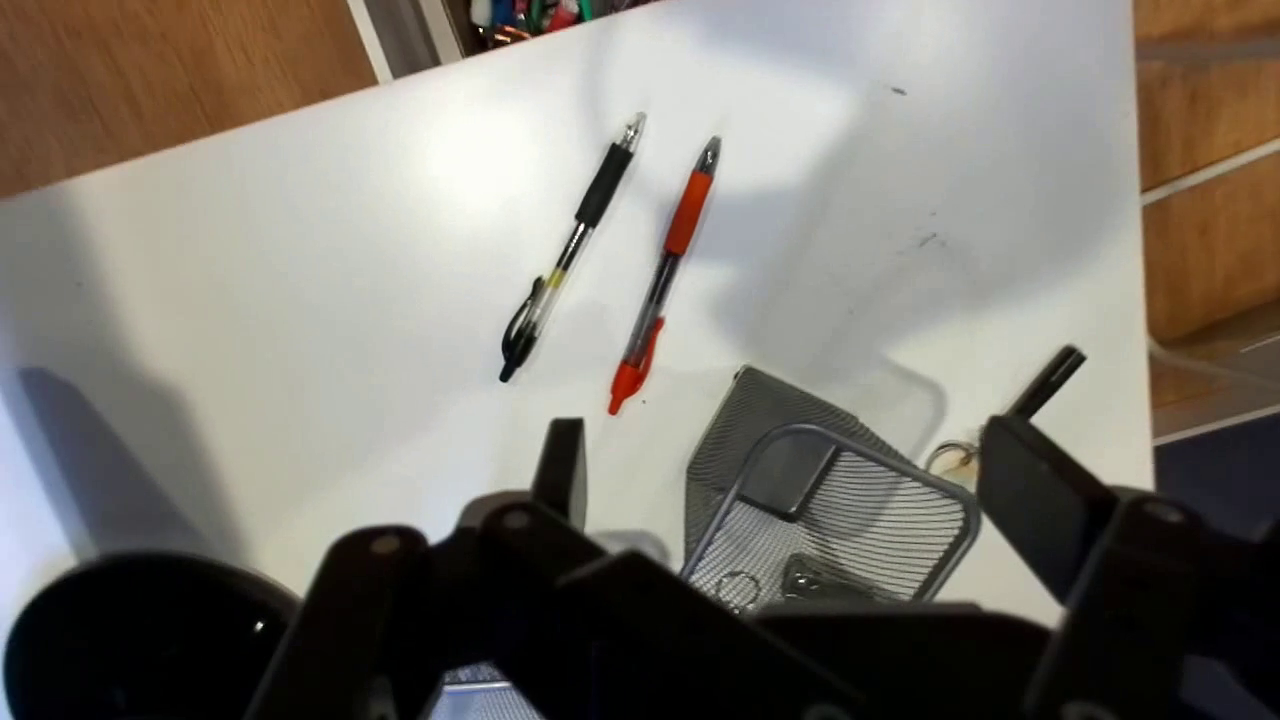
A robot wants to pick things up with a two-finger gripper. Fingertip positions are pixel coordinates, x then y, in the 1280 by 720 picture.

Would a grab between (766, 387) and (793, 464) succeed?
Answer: Yes

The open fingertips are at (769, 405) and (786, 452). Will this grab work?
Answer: Yes

